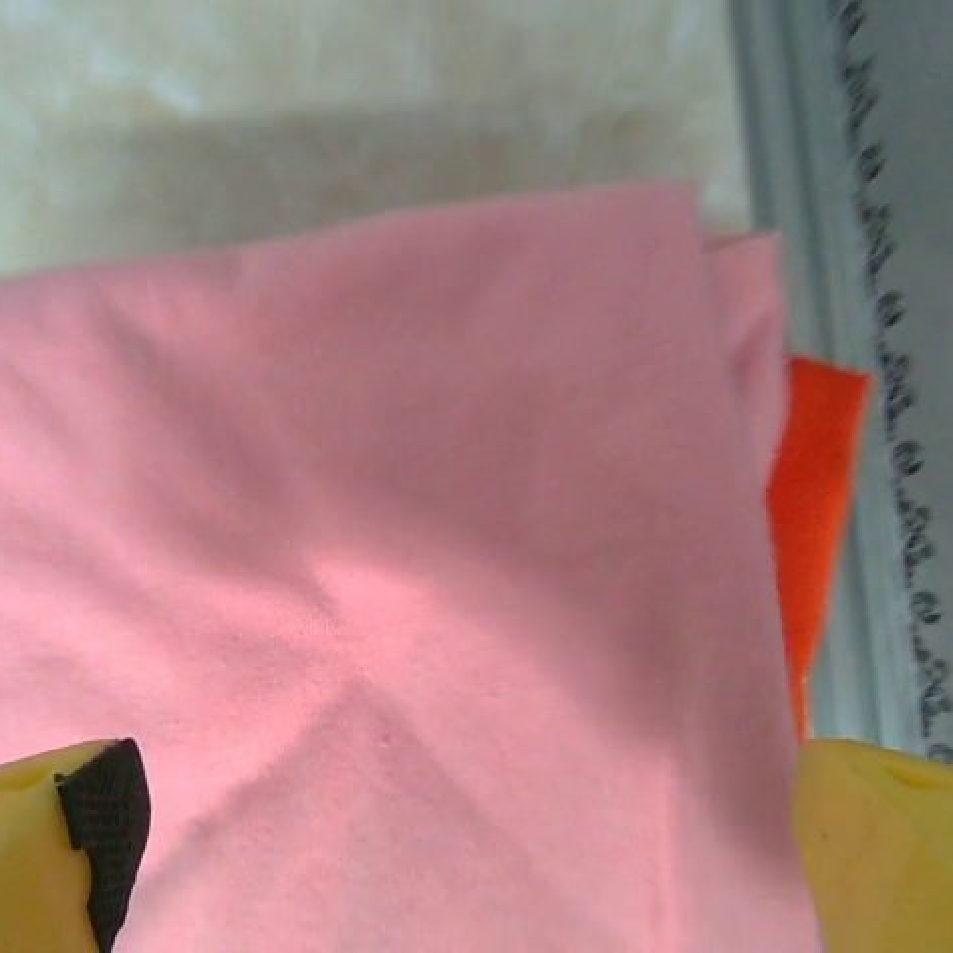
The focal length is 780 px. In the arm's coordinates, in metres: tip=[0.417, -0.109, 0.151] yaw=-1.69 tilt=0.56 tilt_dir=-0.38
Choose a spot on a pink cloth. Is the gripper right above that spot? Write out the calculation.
Pink cloth: at (370, 517)
Where the gripper would land: (418, 693)
Offset right in the image ~ -0.009 m
Offset up in the image ~ 0.034 m
Image right, in the arm's axes = (cos(yaw), sin(yaw)) = (cos(-1.69), sin(-1.69)) = (-0.119, -0.993)
Image up, in the arm's axes = (-sin(yaw), cos(yaw)) = (0.993, -0.119)
Move = offset right * image right + offset up * image up = -0.009 * (-0.119, -0.993) + 0.034 * (0.993, -0.119) = (0.035, 0.005) m
Goal = tip + move = (0.417, -0.109) + (0.035, 0.005) = (0.452, -0.104) m
Distance to move = sqrt(0.035**2 + 0.005**2) = 0.035 m
Lined up (within 0.02 m)? 0.035 >= 0.02, so no
